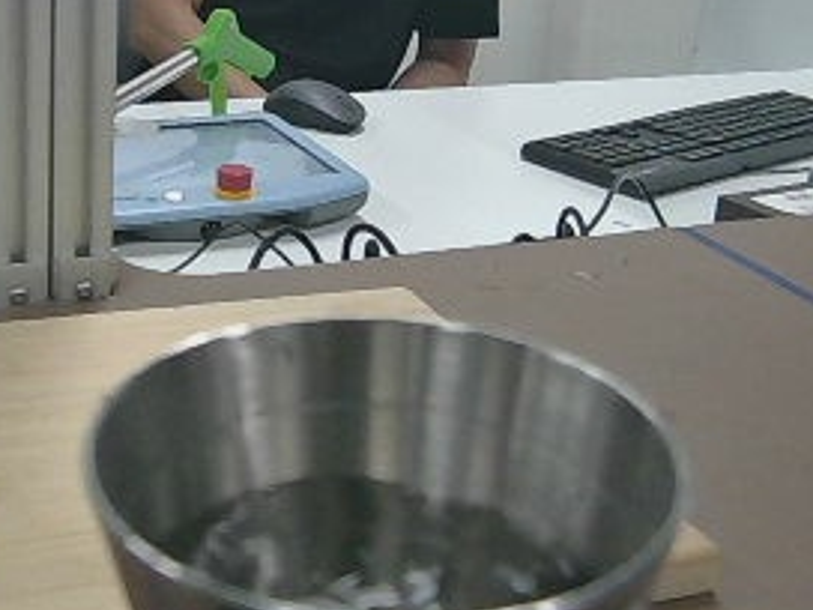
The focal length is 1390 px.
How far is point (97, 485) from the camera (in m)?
0.11
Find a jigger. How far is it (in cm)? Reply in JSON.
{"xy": [387, 533], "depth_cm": 14.0}
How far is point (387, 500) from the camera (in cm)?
14.0
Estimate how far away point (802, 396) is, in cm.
63.7
